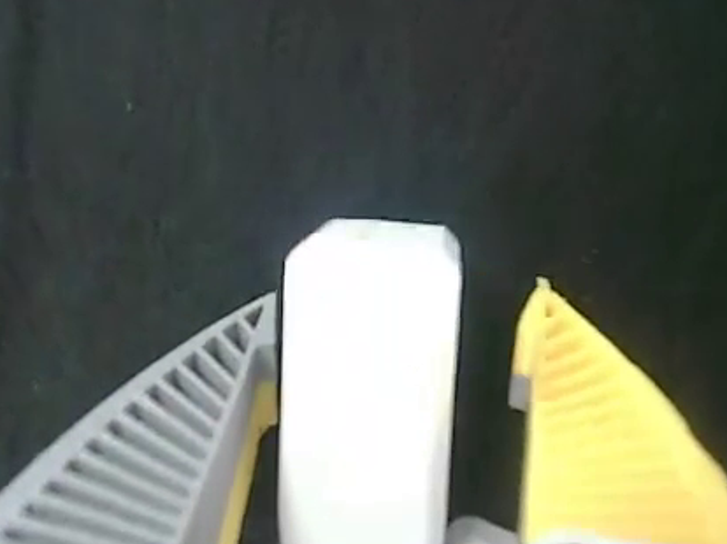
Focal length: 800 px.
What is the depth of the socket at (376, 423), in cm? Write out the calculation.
Physical size ≈ 2.2 cm
Edge pixels: (280, 421), (452, 425)
Apparent size = √((452 - 280)² + (425 - 421)²) = 172 px
Depth = focal length × physical size / apparent size = 800 × 2.2 / 172 = 10.2 cm
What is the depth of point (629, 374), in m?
0.106
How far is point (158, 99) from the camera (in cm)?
13.5
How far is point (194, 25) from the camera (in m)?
0.136
